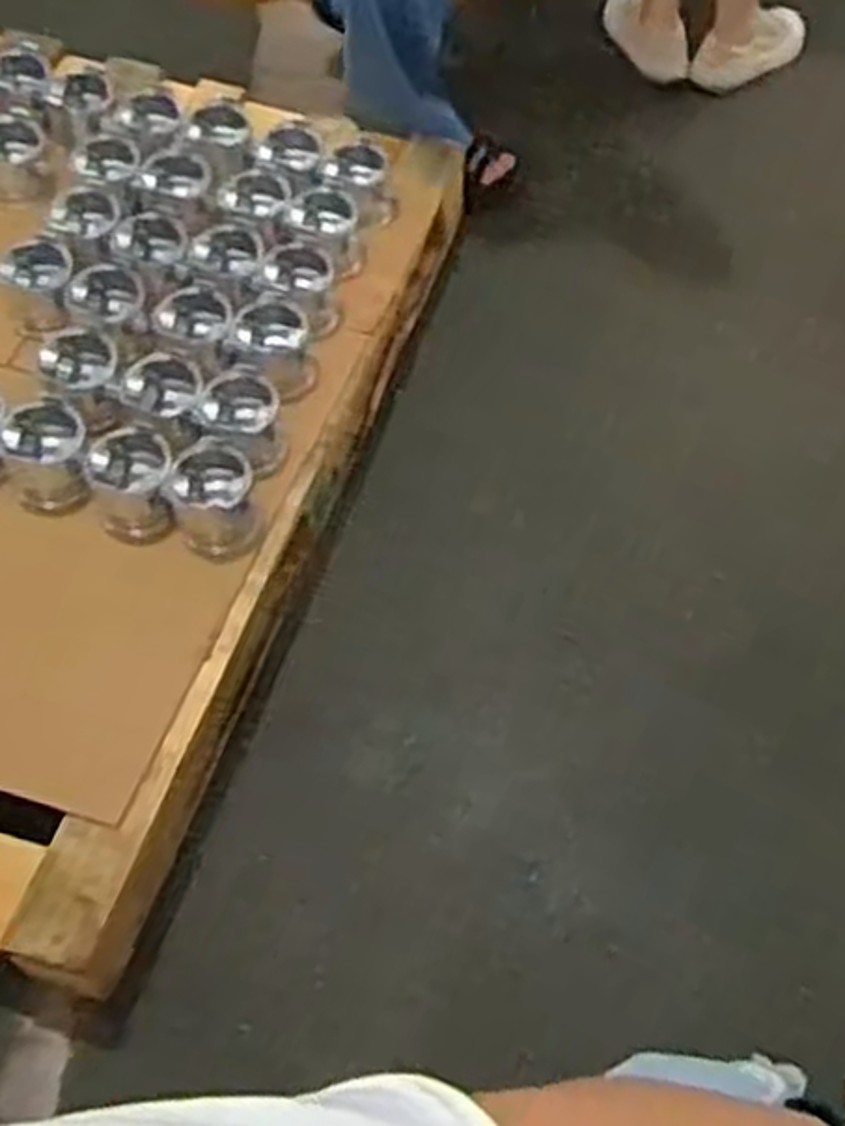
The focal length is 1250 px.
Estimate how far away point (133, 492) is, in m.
1.354
